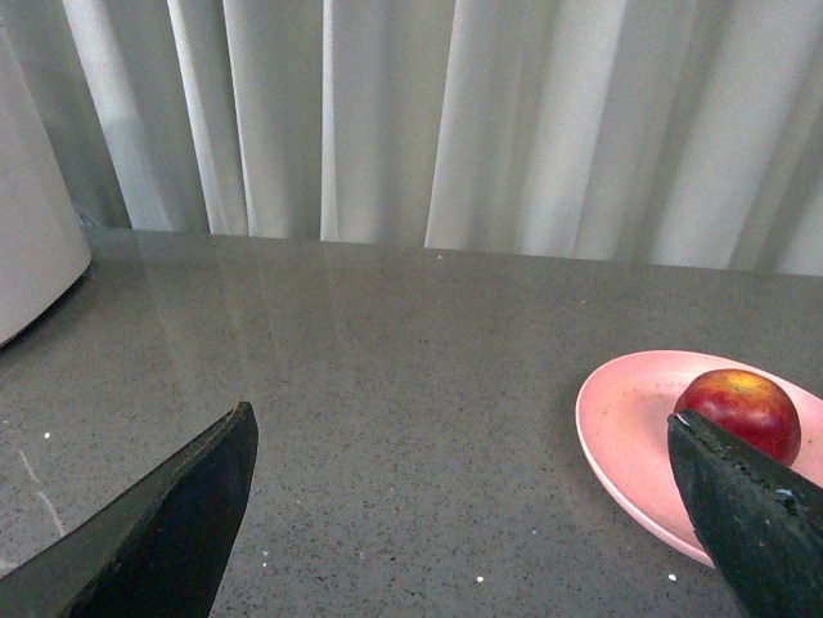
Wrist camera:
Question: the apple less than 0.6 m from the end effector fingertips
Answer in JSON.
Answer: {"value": true}

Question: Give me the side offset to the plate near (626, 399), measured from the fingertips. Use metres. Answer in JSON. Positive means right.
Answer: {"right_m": 0.188}

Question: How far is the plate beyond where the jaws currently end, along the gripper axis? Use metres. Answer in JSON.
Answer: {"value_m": 0.286}

